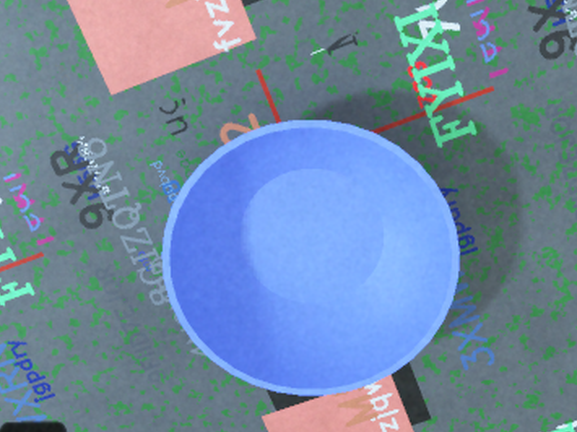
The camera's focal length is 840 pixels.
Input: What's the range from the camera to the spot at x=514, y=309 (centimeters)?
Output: Approx. 37.5 cm.
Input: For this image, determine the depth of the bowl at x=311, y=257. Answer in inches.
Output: Approx. 14.4 in.
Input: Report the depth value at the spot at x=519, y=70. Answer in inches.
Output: Approx. 13.4 in.
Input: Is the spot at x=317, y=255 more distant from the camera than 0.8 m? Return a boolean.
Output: False
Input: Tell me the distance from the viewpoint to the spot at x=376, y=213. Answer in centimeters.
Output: Approx. 35.9 cm.
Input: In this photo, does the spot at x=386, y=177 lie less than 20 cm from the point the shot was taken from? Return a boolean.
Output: False
